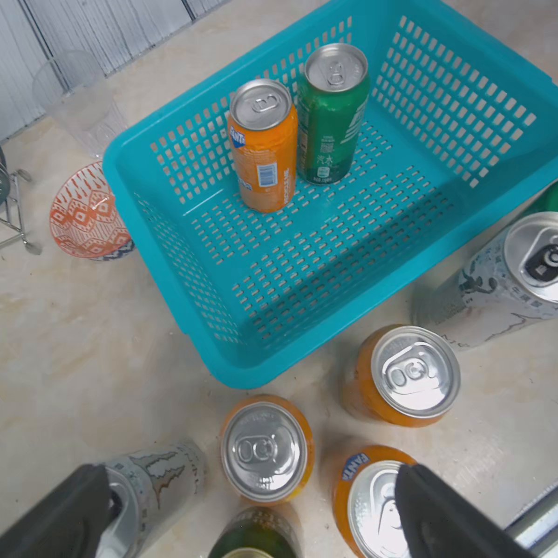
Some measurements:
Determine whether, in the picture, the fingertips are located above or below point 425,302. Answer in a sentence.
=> The fingertips appear below point 425,302 in the picture.
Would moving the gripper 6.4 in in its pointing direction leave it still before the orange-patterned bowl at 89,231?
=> Yes.
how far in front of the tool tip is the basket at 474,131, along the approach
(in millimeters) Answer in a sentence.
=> The gripper's remaining advance to be level with the basket at 474,131 is 276 mm.
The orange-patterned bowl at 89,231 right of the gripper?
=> No.
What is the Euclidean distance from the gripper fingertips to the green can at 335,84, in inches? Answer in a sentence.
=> The green can at 335,84 is located 11.5 in from the end effector's fingertips.
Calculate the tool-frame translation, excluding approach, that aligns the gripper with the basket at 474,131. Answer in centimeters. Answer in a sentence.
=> It's 22.6 cm to the right and 8.5 cm up in the gripper's frame.
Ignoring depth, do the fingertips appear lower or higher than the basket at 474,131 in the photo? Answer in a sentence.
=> In the photo, the fingertips appear lower than the basket at 474,131.
